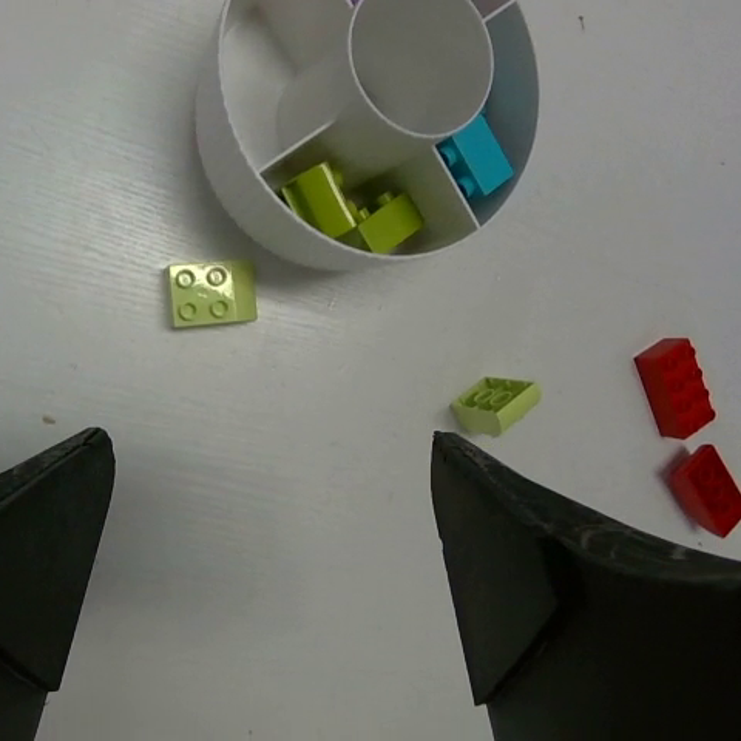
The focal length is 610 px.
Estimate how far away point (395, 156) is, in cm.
25.9
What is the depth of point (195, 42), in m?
0.318
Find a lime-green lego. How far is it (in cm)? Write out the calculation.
Pixel: (212, 294)
Opposite edges: (170, 297), (255, 290)
Span in the image = √((255 - 170)² + (297 - 290)²) = 85 px
Real span ≈ 4.5 cm
Distance = focal length × real span / span in the image = 610 × 4.5 / 85 = 32.3 cm
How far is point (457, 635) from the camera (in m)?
0.391
